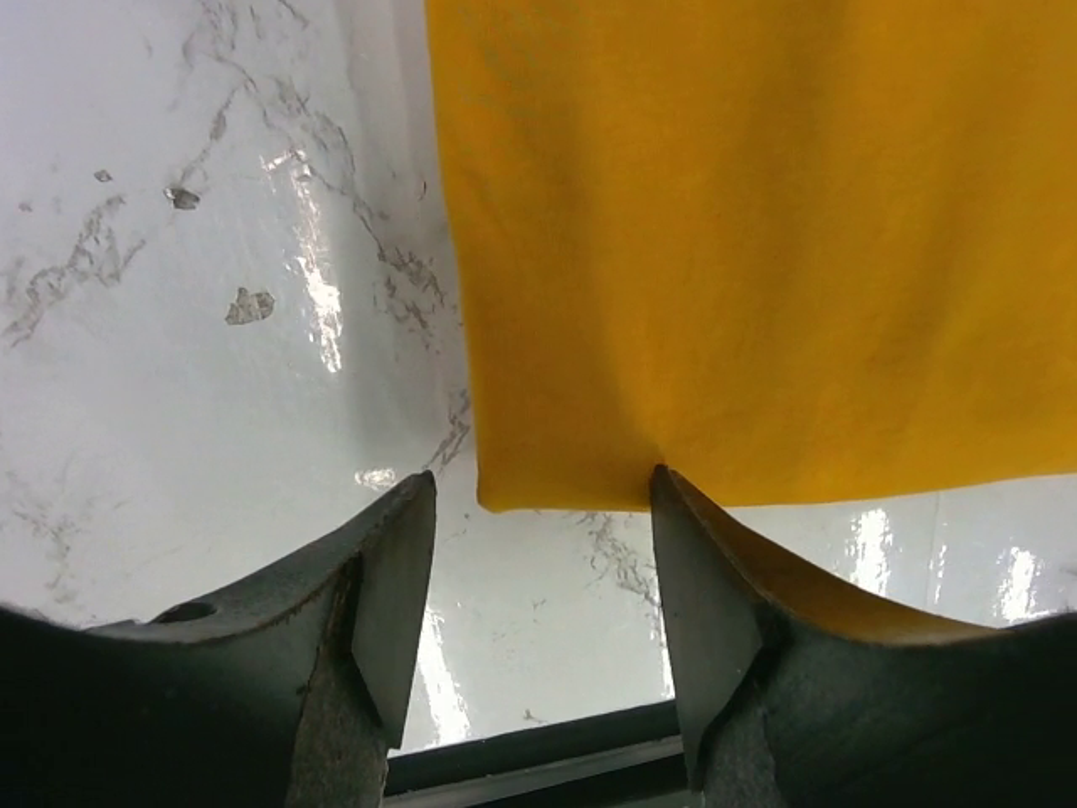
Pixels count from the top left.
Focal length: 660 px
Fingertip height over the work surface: 0.6 inches
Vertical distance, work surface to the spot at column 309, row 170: 0.0 inches
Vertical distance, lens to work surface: 5.8 inches
